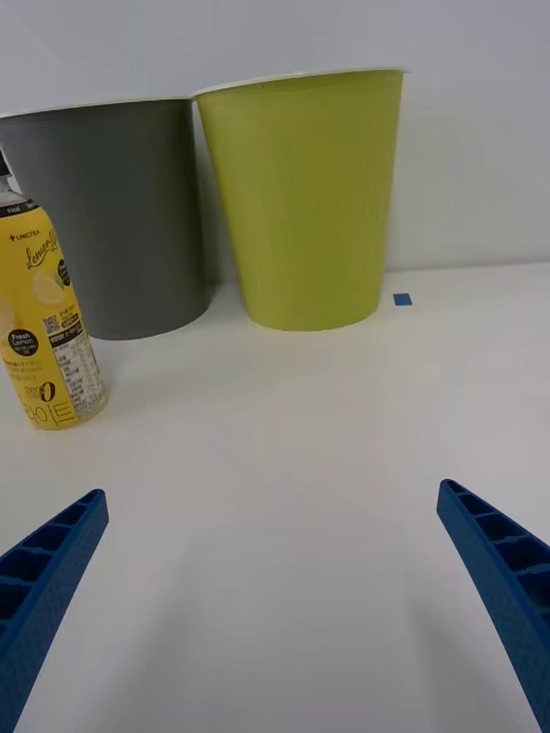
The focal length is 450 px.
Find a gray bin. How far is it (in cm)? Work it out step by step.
Location: (120, 219)
Endpoints: (93, 106), (122, 339)
Apparent span = √((122 − 93)² + (339 − 106)²) = 235 px
Actual span ≈ 22.7 cm
Depth = focal length × actual span / apparent span = 450 × 22.7 / 235 = 43.5 cm
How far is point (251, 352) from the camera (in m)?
0.447
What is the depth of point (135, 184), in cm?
42.0
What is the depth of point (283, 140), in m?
0.369
